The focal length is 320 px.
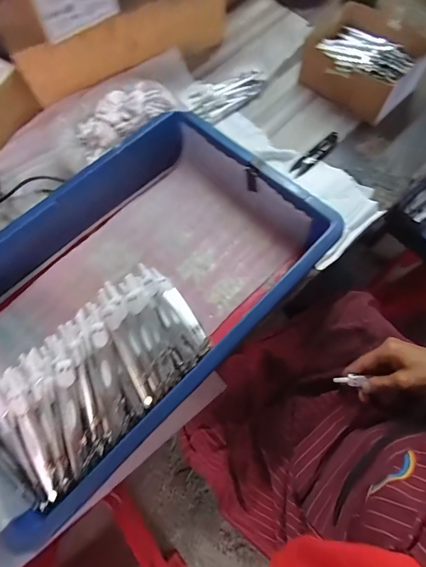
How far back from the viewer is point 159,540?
2.690 ft

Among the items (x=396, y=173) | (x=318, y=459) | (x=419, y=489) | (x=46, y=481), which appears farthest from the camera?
(x=396, y=173)

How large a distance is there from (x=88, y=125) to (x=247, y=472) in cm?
52.7

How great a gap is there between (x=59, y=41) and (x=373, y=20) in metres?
0.466

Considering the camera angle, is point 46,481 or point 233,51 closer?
point 46,481

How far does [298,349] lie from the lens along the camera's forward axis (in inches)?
19.08

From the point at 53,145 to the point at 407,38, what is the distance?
524 millimetres

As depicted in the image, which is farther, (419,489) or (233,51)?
(233,51)

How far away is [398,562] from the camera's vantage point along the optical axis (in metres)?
0.186

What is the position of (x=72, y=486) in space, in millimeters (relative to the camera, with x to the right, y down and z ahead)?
(-127, 184, 295)

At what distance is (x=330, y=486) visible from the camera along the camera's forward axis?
394 millimetres

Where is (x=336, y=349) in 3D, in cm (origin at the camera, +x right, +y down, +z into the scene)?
(17.7, 9.5, 46.4)

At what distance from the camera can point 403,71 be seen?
1.550ft

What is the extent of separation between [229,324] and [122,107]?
0.350 meters

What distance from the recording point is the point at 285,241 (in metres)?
0.390

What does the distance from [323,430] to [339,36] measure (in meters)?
0.577

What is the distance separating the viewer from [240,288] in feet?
1.283

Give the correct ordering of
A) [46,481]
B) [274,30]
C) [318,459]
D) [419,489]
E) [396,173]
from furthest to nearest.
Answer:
[274,30]
[396,173]
[318,459]
[46,481]
[419,489]

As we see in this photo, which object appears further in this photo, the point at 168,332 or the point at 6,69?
the point at 6,69

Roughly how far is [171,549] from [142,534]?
0.152 metres

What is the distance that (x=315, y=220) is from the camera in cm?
34.6

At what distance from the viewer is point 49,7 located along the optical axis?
1.299 feet

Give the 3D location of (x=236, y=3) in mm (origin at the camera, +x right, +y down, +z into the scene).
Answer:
(46, -551, 639)
